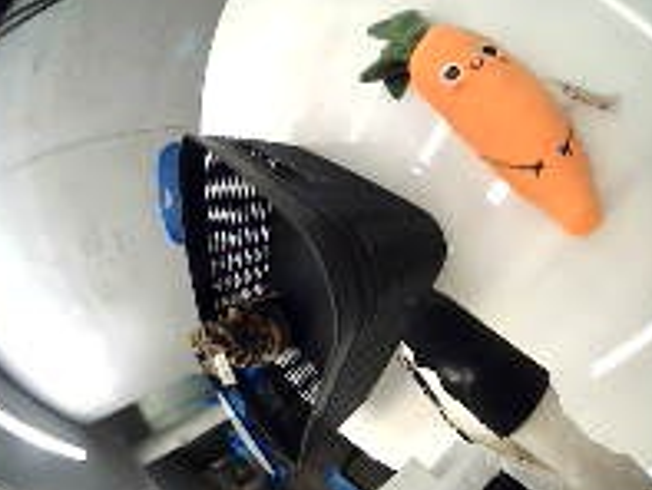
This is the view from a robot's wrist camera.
<question>Distance of point (335, 137) from the lens? No need to be exact. Don't use digits.</question>
<answer>ten inches</answer>
<question>how far point (289, 153) from point (474, 226)
No need to be exact. Don't use digits.</question>
<answer>seven inches</answer>
<question>camera to point (173, 422) distance pls
No need to be exact. Don't use digits.</question>
<answer>one hundred seventy-three inches</answer>
<question>What's the camera's distance to point (458, 140)? No need to be exact. Don't use digits.</question>
<answer>seven inches</answer>
<question>Quick sanity check: point (163, 173) more than 20 inches out from the camera? Return a boolean.</question>
<answer>true</answer>
<question>Which is at a greater distance from the camera, point (289, 153) or point (402, 246)?</question>
<answer>point (289, 153)</answer>
<question>Depth to point (474, 226), please. No need to be exact. Don't use digits.</question>
<answer>seven inches</answer>
<question>Distance of point (402, 246) relative to point (173, 422)? No need to be exact. Don't use digits.</question>
<answer>two hundred sixty-seven inches</answer>
